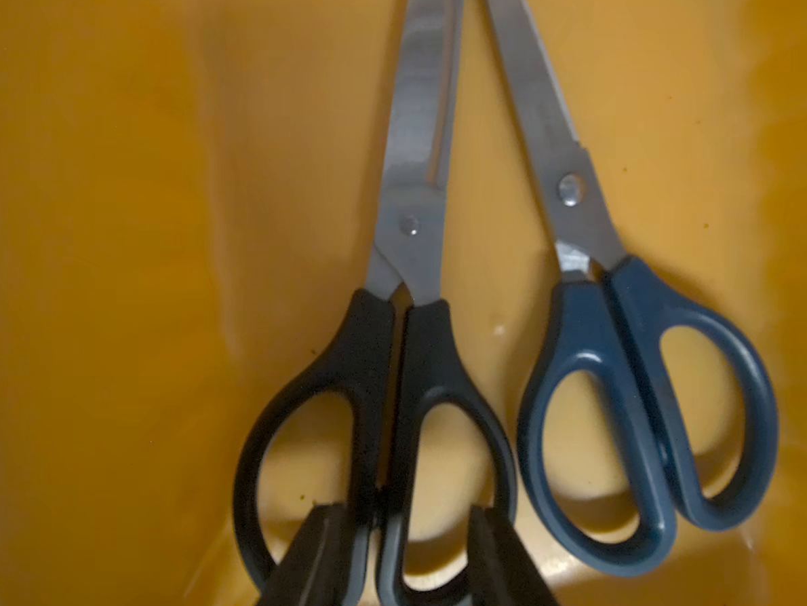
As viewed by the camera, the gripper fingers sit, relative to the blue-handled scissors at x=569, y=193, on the left.
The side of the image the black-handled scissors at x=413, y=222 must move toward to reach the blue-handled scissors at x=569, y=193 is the right.
